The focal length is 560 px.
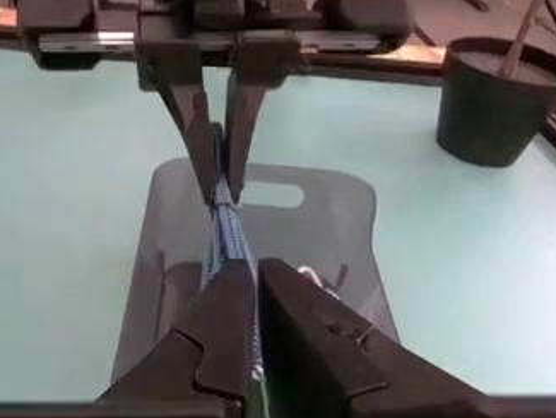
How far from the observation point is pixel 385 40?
0.906 feet

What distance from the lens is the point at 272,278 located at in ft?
0.314

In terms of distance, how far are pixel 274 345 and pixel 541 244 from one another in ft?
1.473

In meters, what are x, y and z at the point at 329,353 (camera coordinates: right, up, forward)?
(0.006, -0.018, 0.070)

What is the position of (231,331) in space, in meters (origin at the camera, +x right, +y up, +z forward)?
(-0.006, -0.016, 0.074)

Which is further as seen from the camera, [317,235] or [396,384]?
[317,235]

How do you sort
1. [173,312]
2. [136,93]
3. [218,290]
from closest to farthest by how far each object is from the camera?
[218,290]
[173,312]
[136,93]

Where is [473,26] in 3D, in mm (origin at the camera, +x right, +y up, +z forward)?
(1276, 1207, 3817)

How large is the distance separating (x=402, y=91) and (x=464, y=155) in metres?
0.139

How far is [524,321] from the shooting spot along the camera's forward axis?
39.9 centimetres

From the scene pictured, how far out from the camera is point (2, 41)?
2.054 feet

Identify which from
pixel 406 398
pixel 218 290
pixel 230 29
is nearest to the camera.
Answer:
pixel 406 398

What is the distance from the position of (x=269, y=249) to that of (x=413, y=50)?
1.596ft

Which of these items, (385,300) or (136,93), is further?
(136,93)

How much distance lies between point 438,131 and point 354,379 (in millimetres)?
562

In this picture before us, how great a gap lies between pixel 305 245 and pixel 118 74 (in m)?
0.333

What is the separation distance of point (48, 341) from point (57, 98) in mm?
305

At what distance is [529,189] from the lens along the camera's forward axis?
55.1cm

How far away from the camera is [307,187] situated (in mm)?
373

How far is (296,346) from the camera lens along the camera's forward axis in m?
0.078

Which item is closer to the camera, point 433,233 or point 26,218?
point 26,218

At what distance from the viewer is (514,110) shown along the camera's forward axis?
0.529 metres

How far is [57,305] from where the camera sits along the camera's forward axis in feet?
1.117
